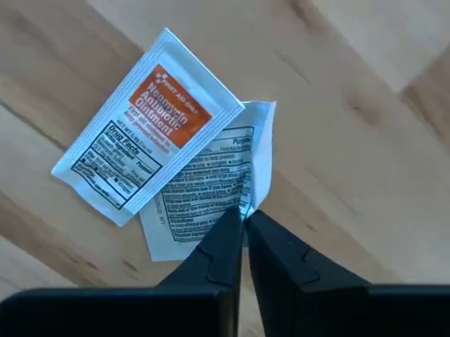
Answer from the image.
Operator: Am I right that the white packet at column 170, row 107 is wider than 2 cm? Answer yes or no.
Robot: Yes.
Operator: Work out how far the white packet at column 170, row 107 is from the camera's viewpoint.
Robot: 10.4 cm.
